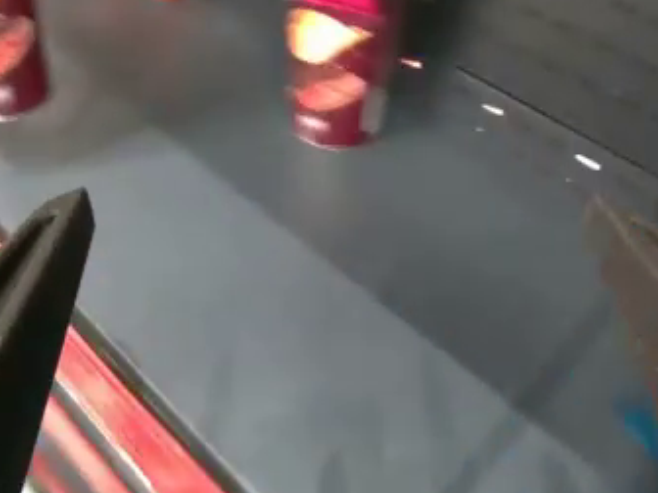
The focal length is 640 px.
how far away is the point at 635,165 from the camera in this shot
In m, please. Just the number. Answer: 0.394
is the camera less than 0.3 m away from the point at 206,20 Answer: no
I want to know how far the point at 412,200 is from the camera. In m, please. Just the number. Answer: 0.437
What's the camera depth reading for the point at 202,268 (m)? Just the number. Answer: 0.389
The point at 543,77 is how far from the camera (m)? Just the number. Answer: 0.401
